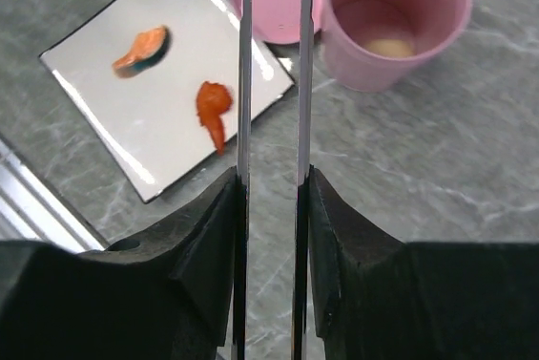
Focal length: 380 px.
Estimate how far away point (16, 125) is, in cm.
45.3
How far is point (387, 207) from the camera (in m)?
0.420
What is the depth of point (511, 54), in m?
0.417
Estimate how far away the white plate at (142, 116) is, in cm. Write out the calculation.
Physical size ≈ 20.5 cm
Opposite edges: (94, 127), (234, 17)
Apparent size = √((234 − 94)² + (127 − 17)²) = 178 px
Depth = focal length × physical size ÷ apparent size = 380 × 20.5 ÷ 178 = 43.8 cm
